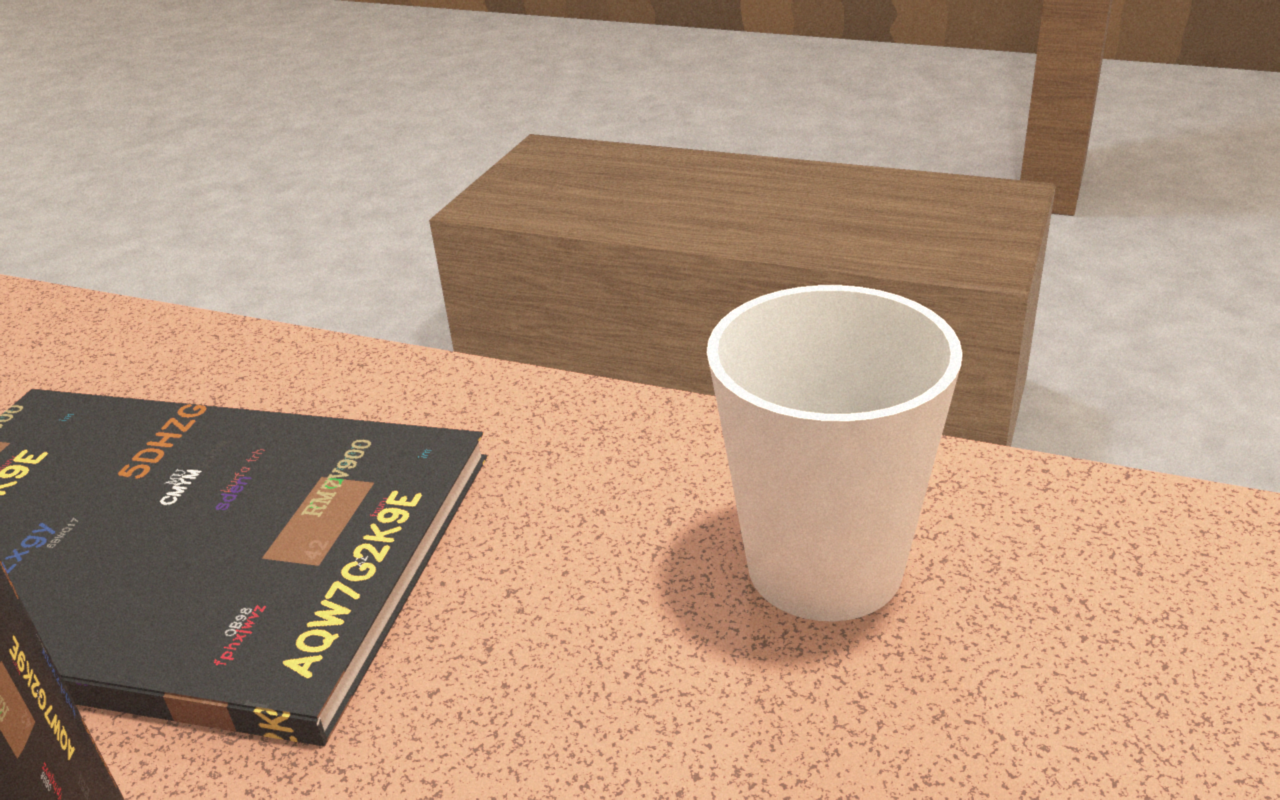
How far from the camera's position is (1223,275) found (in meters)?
1.953

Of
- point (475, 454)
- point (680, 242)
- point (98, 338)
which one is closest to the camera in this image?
point (475, 454)

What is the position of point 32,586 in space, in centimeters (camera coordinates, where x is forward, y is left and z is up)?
(37.6, 19.9, -6.1)

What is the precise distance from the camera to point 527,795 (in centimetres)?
31.2

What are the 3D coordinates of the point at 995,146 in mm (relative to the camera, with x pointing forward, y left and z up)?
(2453, -760, 542)

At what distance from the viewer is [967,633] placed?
34.9cm

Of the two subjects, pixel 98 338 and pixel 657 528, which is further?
pixel 98 338

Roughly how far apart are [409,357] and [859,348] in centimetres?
21.9

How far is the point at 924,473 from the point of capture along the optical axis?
0.329 meters

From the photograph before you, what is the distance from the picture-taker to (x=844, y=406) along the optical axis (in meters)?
0.372

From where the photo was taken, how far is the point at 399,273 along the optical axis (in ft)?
7.075

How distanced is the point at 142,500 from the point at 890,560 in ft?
0.858

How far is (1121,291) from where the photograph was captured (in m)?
1.932

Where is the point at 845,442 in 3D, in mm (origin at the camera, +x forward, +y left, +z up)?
(304, -55, -11)

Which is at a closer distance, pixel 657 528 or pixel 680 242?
pixel 657 528

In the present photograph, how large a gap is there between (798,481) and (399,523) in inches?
5.76

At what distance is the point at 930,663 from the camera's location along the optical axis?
13.39 inches

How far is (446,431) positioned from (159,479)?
0.345 feet

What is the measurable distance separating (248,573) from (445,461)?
0.259 feet

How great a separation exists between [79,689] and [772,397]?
0.229m

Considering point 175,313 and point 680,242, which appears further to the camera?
point 680,242

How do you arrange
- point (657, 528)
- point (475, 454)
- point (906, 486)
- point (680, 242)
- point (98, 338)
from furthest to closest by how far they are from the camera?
point (680, 242) > point (98, 338) > point (475, 454) > point (657, 528) > point (906, 486)

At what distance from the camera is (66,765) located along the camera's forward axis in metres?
0.208
